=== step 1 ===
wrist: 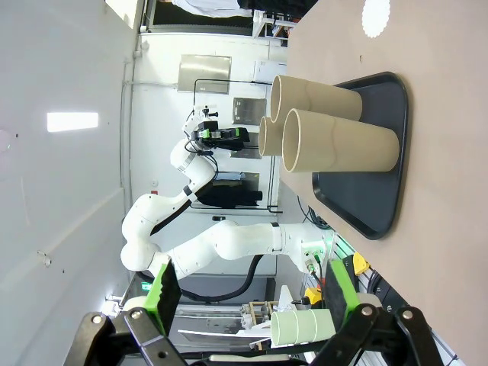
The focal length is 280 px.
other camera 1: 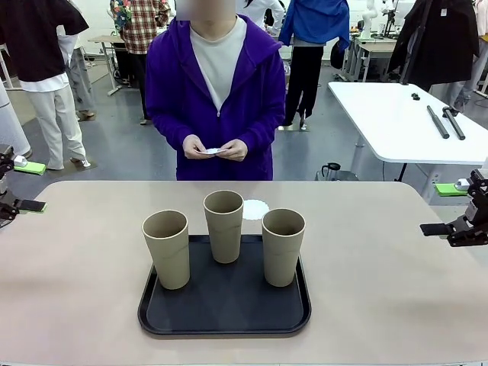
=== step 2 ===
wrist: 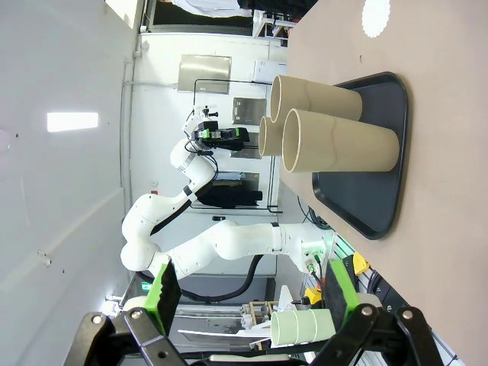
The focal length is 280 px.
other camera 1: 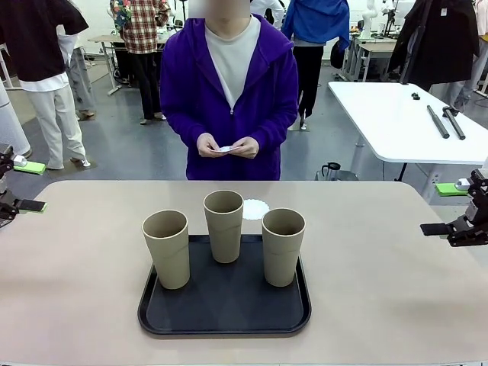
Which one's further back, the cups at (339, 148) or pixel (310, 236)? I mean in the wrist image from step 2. Pixel (310, 236).
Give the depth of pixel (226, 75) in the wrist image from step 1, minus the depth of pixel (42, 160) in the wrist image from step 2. 2.20 m.
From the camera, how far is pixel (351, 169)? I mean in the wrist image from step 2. 0.36 m.
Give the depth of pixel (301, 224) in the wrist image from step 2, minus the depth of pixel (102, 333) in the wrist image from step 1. 0.86 m.
